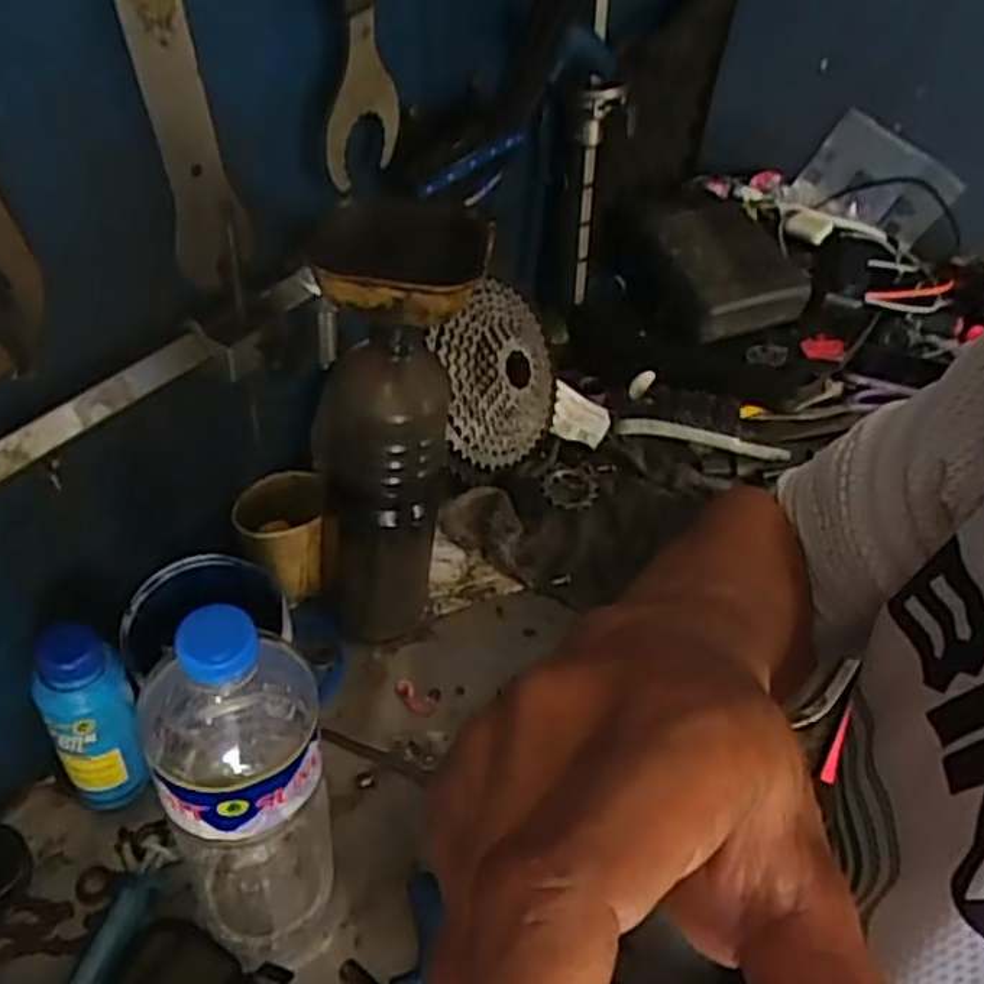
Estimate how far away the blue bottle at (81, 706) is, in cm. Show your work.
Edges: (53, 625), (128, 804)
True size ~ 11.5 cm
Size in pixels = sqrt((128 - 53)**2 + (804 - 625)**2) = 194 px
Focal length ~ 880 px
Distance from the camera = focal length * true size / size in pixels = 880 * 11.5 / 194 = 52.2 cm
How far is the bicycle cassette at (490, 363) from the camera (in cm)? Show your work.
Edges: (478, 284), (516, 464)
True size ~ 16.4 cm
Size in pixels = sqrt((516 - 478)**2 + (464 - 284)**2) = 184 px
Distance from the camera = focal length * true size / size in pixels = 880 * 16.4 / 184 = 78.4 cm
